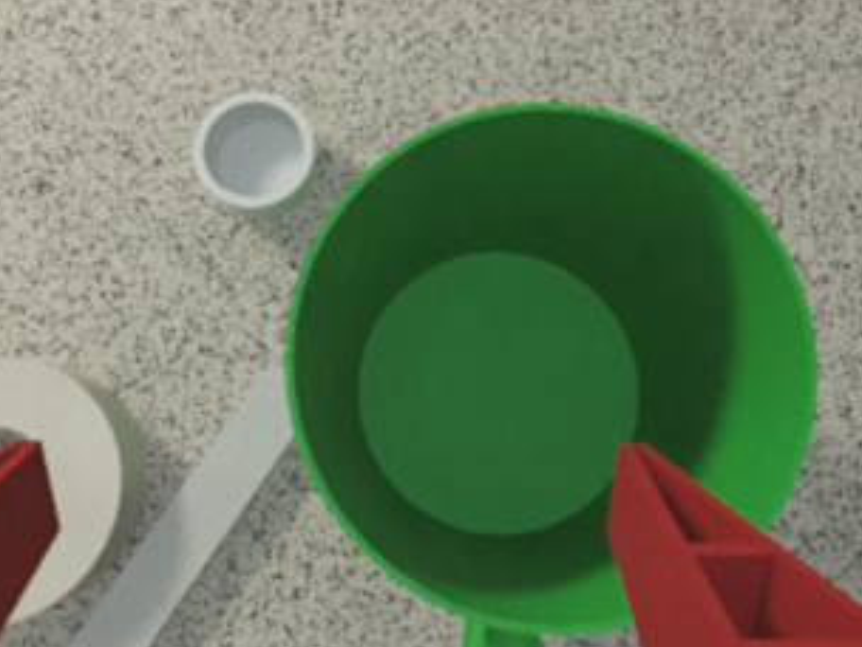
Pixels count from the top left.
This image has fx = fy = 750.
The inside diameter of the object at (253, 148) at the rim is 29 millimeters.
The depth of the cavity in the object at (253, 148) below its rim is 12 millimeters.
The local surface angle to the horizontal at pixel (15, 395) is 0 deg.
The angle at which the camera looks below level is 81 deg.
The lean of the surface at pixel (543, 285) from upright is 90 deg.
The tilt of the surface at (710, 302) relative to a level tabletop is 90 deg.
